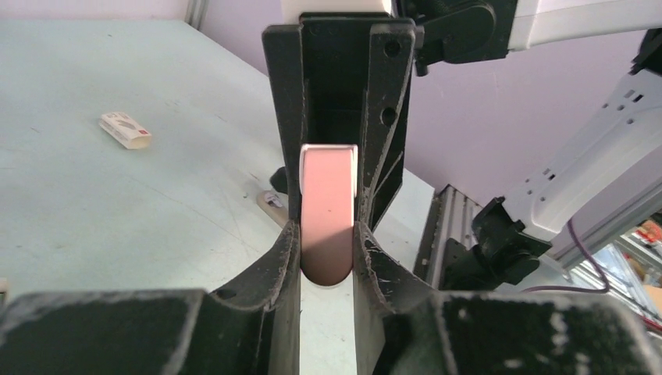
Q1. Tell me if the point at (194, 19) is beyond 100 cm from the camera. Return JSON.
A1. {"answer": false}

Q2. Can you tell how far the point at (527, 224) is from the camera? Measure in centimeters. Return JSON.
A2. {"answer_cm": 40.3}

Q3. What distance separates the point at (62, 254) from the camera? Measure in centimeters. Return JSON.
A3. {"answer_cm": 28.9}

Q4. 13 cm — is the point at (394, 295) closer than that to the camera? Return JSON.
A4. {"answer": true}

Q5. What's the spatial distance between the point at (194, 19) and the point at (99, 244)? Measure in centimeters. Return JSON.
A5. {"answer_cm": 68.4}

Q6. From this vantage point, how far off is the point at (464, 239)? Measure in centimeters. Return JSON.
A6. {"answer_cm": 62.3}

